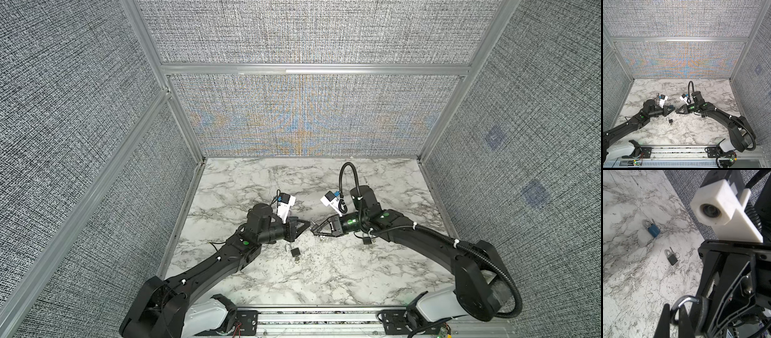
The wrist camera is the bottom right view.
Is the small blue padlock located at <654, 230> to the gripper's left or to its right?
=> left
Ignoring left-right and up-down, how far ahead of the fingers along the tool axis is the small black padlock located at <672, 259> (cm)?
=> 26.6 cm
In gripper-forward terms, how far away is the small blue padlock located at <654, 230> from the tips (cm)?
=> 29.7 cm
